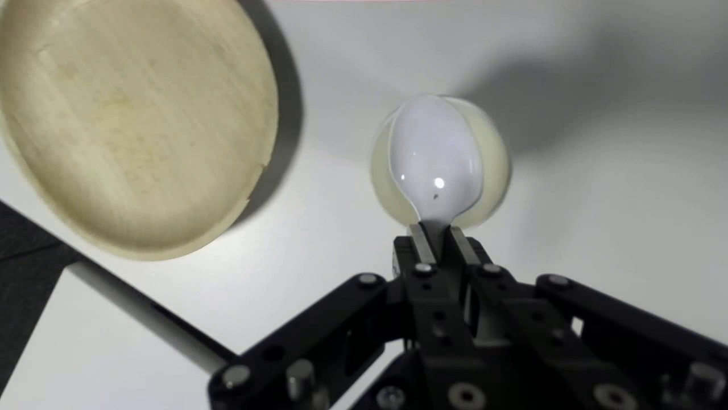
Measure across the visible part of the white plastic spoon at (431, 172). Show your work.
Physical span ~ 3.8 cm
Opposite edges: (401, 190), (477, 147)
Span in pixels = sqrt((477 - 401)**2 + (190 - 147)**2) = 87 px
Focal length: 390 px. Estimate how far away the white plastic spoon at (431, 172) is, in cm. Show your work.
Depth = focal length * physical span / span in pixels = 390 * 3.8 / 87 = 17.0 cm
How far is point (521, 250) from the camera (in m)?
0.306
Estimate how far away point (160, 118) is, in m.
0.327
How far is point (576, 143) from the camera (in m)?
0.283
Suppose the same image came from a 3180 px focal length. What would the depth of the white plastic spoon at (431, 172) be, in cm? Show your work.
Depth = focal length * physical span / span in pixels = 3180 * 3.8 / 87 = 138.9 cm
